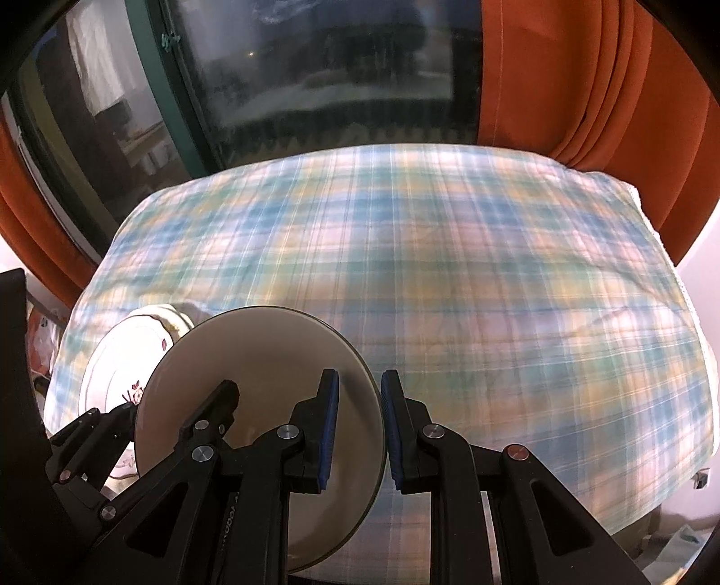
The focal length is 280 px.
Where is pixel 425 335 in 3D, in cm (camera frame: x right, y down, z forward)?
(6.3, 2.6, 25.1)

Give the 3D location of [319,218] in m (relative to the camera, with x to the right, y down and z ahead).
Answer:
(-0.051, -0.121, 0.355)

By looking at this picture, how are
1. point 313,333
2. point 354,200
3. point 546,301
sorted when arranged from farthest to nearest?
point 354,200, point 546,301, point 313,333

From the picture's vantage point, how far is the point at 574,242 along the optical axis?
29.2cm

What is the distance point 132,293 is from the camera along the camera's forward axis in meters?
0.326

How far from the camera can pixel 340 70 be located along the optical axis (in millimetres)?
443

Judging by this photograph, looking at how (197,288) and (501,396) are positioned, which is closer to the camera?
(501,396)

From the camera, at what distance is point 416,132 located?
1.875 ft

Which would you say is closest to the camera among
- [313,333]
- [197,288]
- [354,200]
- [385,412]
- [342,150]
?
[385,412]

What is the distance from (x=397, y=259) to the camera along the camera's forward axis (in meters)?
0.302

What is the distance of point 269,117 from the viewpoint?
0.543 meters

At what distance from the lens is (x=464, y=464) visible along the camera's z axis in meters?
0.061

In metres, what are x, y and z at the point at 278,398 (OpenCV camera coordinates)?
(-0.043, 0.050, 0.142)

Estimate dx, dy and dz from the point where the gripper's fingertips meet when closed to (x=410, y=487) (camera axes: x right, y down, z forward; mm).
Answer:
(14, 13, -65)

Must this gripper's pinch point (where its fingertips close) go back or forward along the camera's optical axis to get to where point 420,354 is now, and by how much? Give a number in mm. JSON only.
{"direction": "forward", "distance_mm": 112}

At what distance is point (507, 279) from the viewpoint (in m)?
0.274

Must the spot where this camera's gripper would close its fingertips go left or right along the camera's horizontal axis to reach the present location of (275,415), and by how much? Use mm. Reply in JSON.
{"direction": "left", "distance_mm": 48}

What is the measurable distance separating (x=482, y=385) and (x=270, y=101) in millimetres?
707

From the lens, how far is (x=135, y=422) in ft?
0.327

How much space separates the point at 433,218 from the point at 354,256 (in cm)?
11.7

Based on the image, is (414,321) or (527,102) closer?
(414,321)

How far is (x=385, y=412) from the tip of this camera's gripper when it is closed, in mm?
35

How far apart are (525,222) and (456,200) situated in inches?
4.12

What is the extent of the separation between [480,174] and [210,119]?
0.662m

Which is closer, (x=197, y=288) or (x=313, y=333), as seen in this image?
(x=313, y=333)

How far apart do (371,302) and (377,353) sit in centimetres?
5.5

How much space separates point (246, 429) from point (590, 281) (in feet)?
1.276
